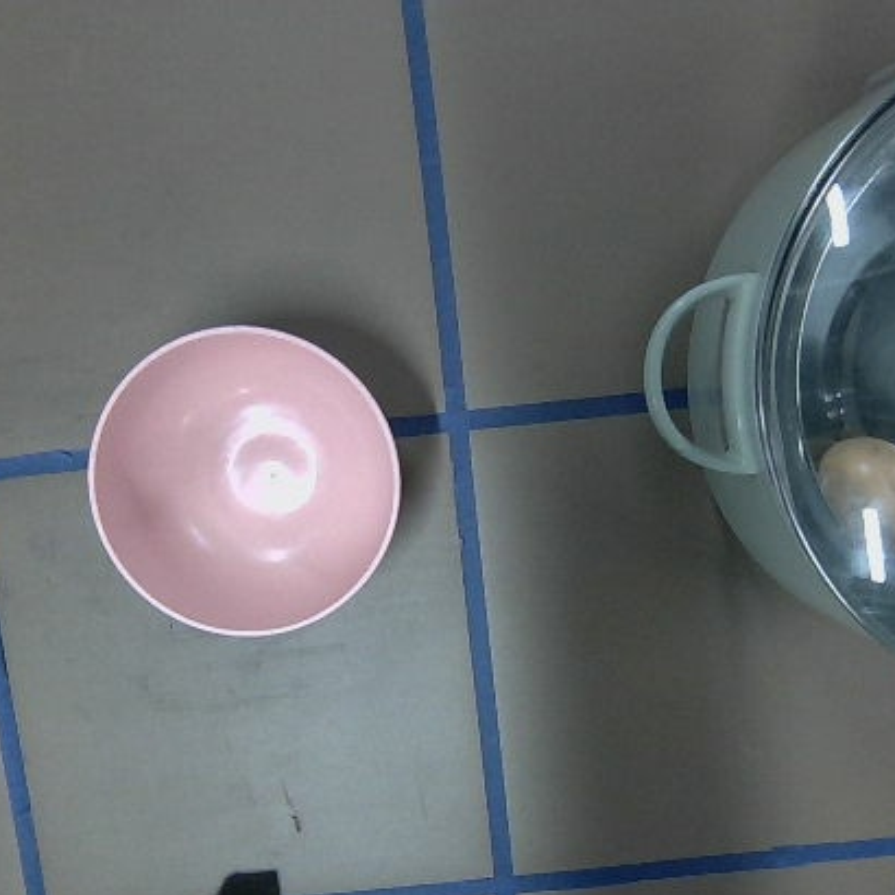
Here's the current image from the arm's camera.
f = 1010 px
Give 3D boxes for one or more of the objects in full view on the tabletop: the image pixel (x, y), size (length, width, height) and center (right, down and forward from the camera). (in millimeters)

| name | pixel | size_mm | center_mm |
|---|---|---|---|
| pink bowl | [243, 481] | [132, 131, 51] | [-88, 15, 474] |

